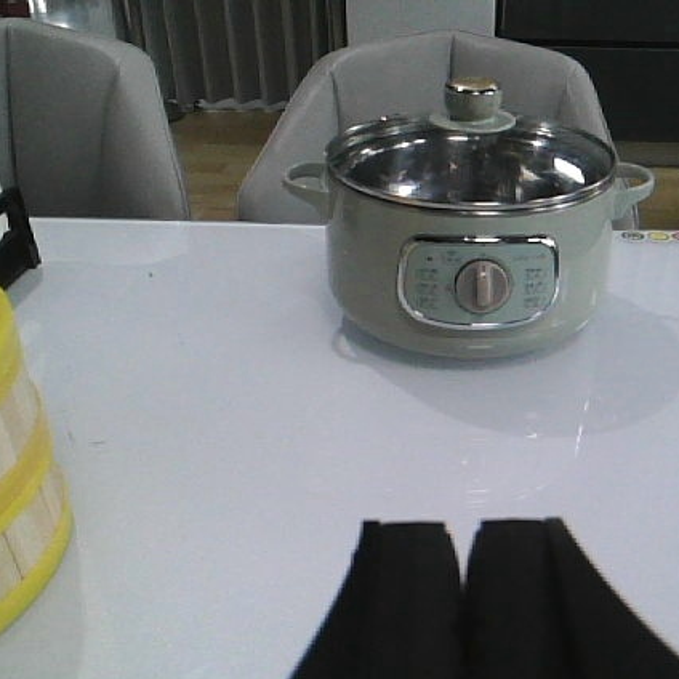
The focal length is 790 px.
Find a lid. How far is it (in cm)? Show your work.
Position in the image: (476, 159)
Opposite edges: (329, 145), (607, 145)
Apparent size = 607 - 329 = 278 px
Real size ≈ 23.4 cm
Distance from the camera = focal length × real size / apparent size = 790 × 23.4 / 278 = 66.5 cm
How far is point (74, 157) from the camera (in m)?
0.956
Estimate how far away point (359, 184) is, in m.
0.584
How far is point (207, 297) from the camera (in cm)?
72.8
